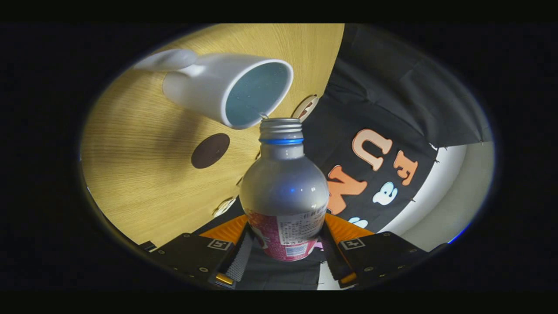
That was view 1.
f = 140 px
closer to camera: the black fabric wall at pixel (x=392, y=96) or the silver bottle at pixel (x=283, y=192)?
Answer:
the silver bottle
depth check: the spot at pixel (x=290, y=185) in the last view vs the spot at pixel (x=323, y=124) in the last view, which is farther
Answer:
the spot at pixel (x=323, y=124) in the last view
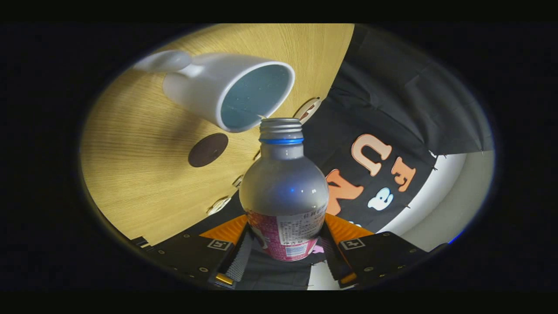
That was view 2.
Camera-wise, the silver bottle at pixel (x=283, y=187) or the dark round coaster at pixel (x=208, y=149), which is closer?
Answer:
the silver bottle
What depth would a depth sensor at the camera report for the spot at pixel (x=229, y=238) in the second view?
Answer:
about 3.4 inches
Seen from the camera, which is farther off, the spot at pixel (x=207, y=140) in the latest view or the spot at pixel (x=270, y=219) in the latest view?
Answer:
the spot at pixel (x=207, y=140) in the latest view
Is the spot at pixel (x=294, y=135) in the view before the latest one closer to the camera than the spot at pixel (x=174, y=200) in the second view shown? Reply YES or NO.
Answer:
YES
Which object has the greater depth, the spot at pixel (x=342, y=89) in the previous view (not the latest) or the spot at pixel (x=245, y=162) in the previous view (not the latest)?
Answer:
the spot at pixel (x=342, y=89) in the previous view (not the latest)
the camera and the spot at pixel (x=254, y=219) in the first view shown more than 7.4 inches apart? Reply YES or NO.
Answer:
NO
